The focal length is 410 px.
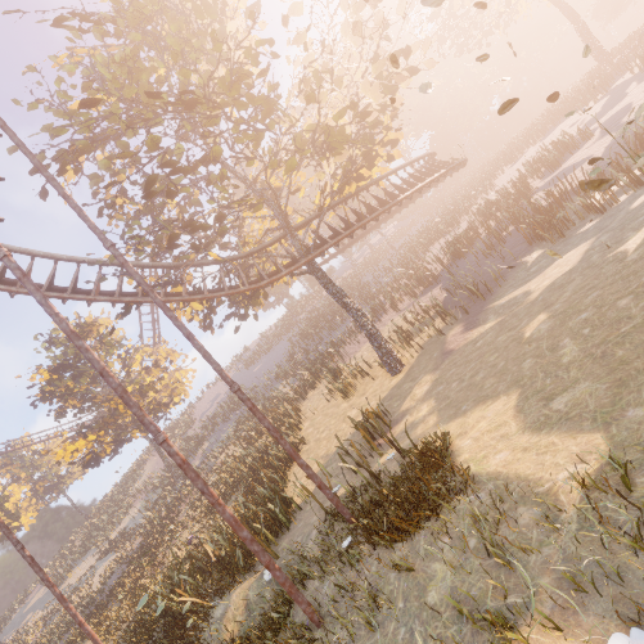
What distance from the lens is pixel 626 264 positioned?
9.34m

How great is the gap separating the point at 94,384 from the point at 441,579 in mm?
32179

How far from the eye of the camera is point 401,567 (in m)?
5.78

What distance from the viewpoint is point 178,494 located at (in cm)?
3228

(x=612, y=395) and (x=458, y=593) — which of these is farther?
(x=612, y=395)

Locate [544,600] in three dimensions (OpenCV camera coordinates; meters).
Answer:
(2.22, 2.80, 4.01)

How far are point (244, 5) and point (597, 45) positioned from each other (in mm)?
31964

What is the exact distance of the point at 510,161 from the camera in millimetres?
40585

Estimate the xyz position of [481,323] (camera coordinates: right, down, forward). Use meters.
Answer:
(5.93, 0.10, 15.52)

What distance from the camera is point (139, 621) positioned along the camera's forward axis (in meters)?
14.4

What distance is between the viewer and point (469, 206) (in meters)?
37.5

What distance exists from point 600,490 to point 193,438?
43.7 metres

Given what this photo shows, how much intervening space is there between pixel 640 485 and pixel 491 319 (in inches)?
436

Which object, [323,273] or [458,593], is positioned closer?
[458,593]

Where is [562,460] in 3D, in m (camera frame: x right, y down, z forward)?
(3.19, 1.87, 5.46)

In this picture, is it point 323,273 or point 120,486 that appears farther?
point 120,486

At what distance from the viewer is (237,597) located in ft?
33.4

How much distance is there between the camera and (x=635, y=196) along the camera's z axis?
47.4ft

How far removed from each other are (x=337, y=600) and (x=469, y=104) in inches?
2980

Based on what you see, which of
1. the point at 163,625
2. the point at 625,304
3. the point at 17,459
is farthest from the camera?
the point at 17,459

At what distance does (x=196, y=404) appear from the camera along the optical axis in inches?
2553

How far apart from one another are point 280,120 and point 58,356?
22.5m

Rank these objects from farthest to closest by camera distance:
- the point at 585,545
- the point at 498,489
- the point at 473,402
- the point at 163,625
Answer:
the point at 163,625
the point at 473,402
the point at 498,489
the point at 585,545
